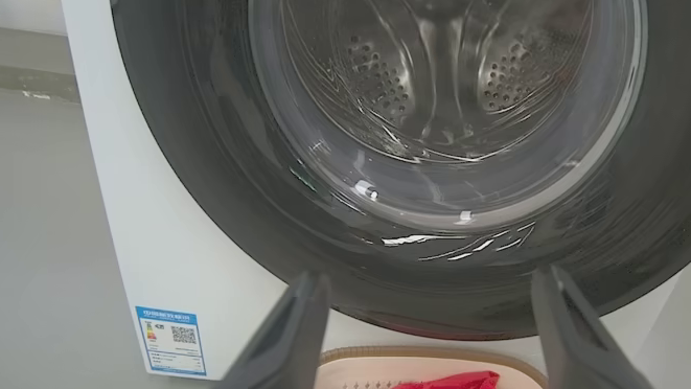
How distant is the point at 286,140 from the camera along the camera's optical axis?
1.561 ft

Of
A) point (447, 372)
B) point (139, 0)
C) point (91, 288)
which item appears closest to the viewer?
point (139, 0)

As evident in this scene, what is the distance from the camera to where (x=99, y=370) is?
0.699 metres

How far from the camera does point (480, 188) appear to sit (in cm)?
46.8

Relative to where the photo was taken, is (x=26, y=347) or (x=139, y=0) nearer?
(x=139, y=0)

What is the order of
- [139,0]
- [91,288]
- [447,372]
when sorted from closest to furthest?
[139,0], [447,372], [91,288]

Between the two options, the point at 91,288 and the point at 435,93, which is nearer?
the point at 435,93

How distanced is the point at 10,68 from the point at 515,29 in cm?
130.3

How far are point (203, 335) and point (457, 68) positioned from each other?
410 mm

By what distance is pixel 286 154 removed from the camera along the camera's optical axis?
473 mm

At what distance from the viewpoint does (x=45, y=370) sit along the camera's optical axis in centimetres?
70.3

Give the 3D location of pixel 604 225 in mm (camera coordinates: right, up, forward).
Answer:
(219, -27, 404)

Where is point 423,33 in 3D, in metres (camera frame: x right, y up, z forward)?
(0.067, 0.137, 0.432)

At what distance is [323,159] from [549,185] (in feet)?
0.684

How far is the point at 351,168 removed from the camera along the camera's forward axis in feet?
1.613

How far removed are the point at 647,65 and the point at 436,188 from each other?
21.4 cm

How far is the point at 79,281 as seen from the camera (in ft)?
2.747

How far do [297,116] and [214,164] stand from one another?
82 millimetres

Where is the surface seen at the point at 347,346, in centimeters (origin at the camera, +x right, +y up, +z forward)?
(0.4, -17.1, 58.4)

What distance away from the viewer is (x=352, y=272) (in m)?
0.486

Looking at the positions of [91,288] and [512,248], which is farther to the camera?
[91,288]

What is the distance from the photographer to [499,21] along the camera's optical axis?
1.339 ft

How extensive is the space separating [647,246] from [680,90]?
12.7 cm
